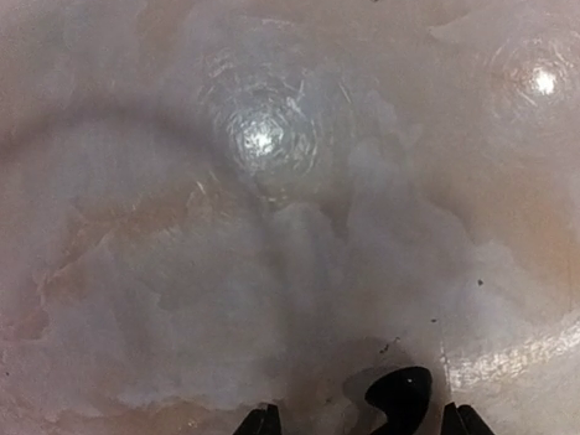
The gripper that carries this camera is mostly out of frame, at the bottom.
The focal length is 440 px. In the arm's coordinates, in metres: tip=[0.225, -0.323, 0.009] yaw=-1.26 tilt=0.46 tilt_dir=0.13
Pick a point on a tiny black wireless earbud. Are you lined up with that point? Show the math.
Tiny black wireless earbud: at (399, 394)
Spot straight below the gripper: (359, 420)
Error right in the image ≈ 0.010 m
Error up in the image ≈ 0.006 m
Image right, in the arm's axes = (cos(yaw), sin(yaw)) = (cos(-1.26), sin(-1.26)) = (0.306, -0.952)
Image up, in the arm's axes = (-sin(yaw), cos(yaw)) = (0.952, 0.306)
Move = error right × image right + error up × image up = 0.010 × (0.306, -0.952) + 0.006 × (0.952, 0.306) = (0.009, -0.008) m
New position = tip + move = (0.225, -0.323) + (0.009, -0.008) = (0.234, -0.331) m
Distance to move = √(0.009² + (-0.008)²) = 0.012 m
Lined up (within 0.02 m)? 0.012 < 0.02, so yes
